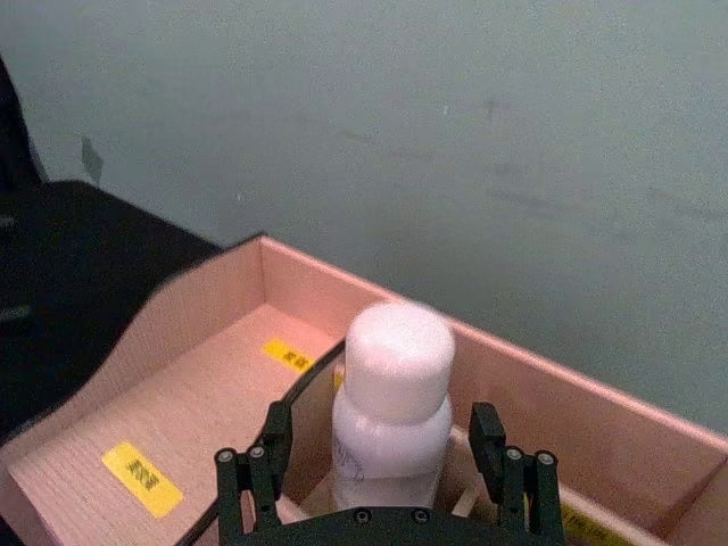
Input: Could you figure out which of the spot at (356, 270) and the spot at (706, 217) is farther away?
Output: The spot at (356, 270) is deeper.
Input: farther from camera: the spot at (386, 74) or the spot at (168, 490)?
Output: The spot at (386, 74) sits farther back.
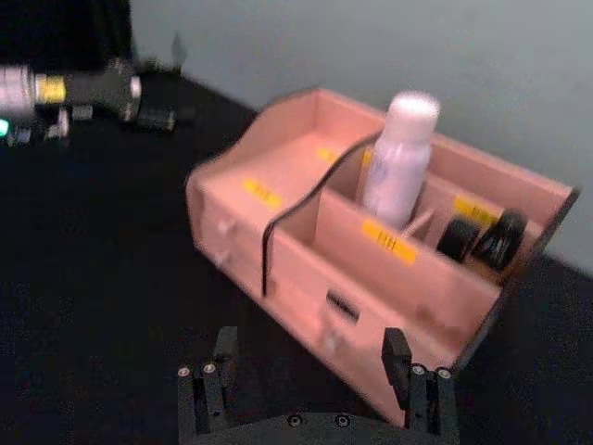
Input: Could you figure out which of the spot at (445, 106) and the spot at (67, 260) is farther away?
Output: The spot at (445, 106) is deeper.
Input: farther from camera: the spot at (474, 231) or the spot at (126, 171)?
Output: The spot at (126, 171) sits farther back.
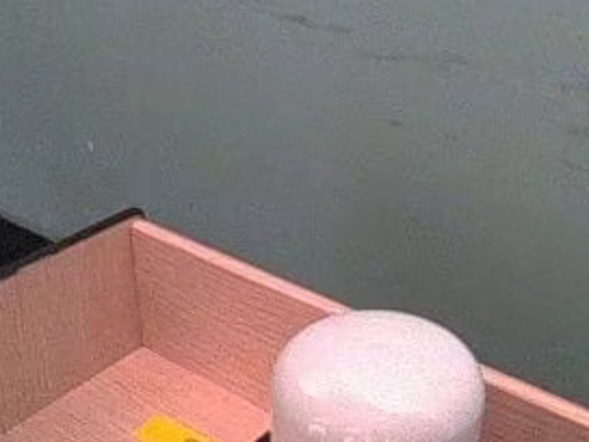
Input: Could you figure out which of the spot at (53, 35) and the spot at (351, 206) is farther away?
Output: The spot at (53, 35) is deeper.
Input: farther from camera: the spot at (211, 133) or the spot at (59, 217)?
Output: The spot at (59, 217) sits farther back.
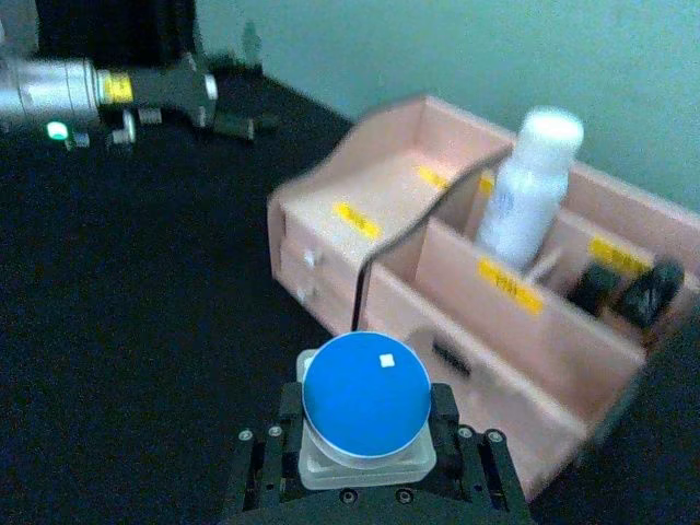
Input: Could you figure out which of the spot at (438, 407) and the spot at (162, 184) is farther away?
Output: The spot at (162, 184) is deeper.
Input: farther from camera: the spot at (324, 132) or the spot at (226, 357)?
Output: The spot at (324, 132) sits farther back.
